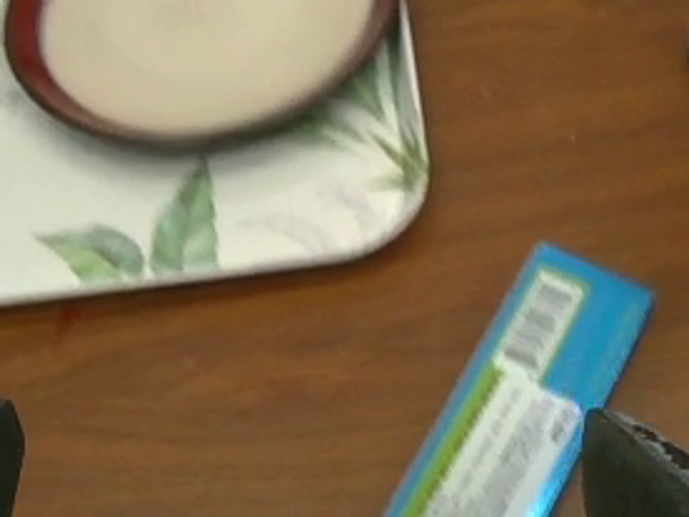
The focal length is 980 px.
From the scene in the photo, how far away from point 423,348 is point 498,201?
7.9 cm

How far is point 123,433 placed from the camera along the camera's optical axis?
0.40 meters

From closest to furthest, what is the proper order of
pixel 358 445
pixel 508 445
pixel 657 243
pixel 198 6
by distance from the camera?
pixel 508 445 → pixel 358 445 → pixel 657 243 → pixel 198 6

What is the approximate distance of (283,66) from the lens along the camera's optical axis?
47.3 cm

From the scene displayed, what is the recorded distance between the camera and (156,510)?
38.0cm

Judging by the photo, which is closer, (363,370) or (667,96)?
(363,370)

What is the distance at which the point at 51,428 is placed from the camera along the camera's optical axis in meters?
0.40

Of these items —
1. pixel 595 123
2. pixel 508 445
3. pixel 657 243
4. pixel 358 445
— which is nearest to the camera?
pixel 508 445

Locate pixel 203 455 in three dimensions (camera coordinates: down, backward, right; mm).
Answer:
(79, -389, -56)

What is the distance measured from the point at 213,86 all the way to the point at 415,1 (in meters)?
0.12

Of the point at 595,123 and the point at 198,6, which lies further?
the point at 198,6

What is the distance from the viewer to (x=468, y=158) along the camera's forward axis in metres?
0.45

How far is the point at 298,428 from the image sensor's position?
15.34 inches

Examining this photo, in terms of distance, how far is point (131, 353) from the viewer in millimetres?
417

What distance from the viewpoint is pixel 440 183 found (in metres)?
0.44

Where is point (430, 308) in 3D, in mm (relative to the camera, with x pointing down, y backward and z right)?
(21, -410, 36)

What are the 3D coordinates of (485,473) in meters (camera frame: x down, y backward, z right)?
(0.073, -0.330, 0.048)

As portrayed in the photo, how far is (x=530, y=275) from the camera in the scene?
1.206 ft

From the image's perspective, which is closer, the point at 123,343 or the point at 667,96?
the point at 123,343

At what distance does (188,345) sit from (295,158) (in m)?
0.10

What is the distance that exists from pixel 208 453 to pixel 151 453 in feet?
0.08

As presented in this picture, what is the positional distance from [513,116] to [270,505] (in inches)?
8.32

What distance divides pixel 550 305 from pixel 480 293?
0.180 ft
